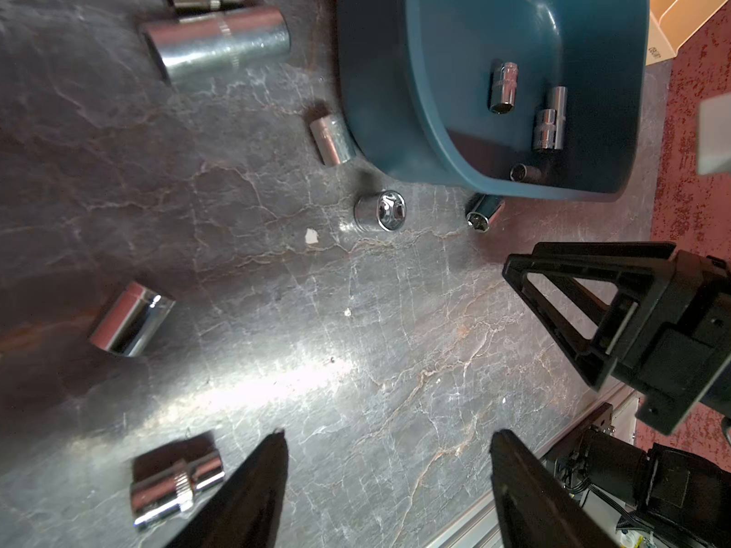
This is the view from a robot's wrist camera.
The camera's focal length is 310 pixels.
**What depth would a depth sensor at the camera report for pixel [695, 18]? Report lengths in millimetres. A rough figure will do. Answer in JSON.**
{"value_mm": 308}

**Report the depth value at pixel [48, 70]. Report lengths in millimetres. A rough figure will do. Answer in JSON.**
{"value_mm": 100}

**How far does pixel [585, 472] lie from the point of view of this shot? Report lengths in millimetres. A rough figure will do. Answer in JSON.**
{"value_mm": 365}

**How far into the scene is pixel [634, 179], counting from the camera? Report lengths in millimetres. A rough figure will do. Answer in JSON.**
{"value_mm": 429}

**What's the range from the camera to pixel [122, 490]? Report lengths in millimetres. A rough figure will do. Answer in JSON.**
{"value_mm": 122}

**How far does pixel [553, 82] lie from the point of view of this shot? Report lengths in millimetres. A rough figure will do. Answer in JSON.**
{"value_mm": 259}

